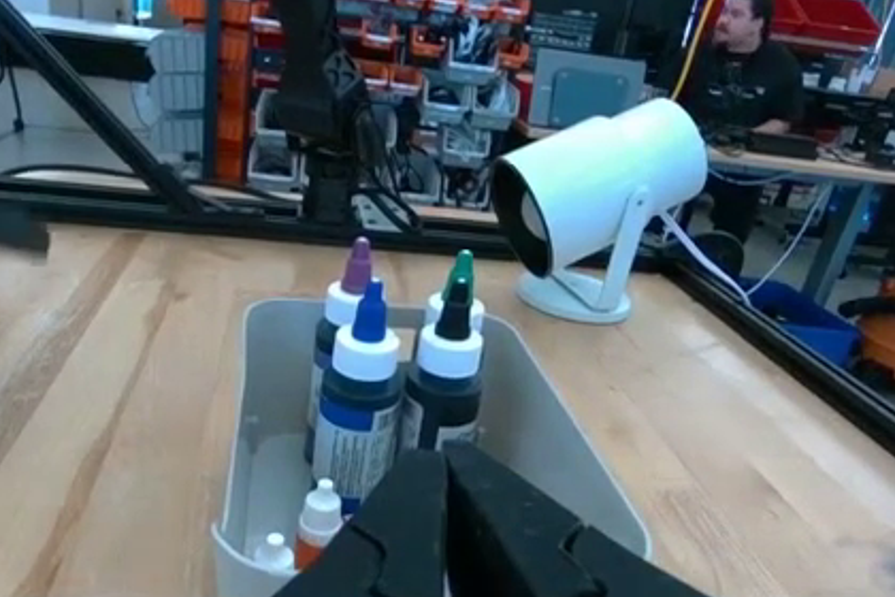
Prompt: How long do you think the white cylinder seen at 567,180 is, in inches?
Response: 6.7 in.

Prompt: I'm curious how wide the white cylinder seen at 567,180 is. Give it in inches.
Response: 3.4 in.

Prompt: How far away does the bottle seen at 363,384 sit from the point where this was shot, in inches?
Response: 11.4 in.

